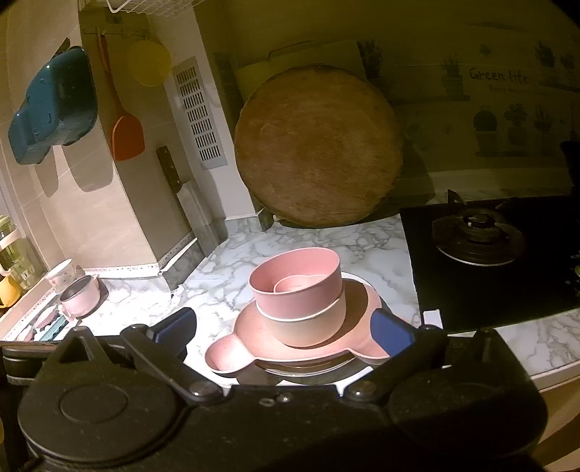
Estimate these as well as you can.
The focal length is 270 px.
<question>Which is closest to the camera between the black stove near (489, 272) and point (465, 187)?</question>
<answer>the black stove near (489, 272)</answer>
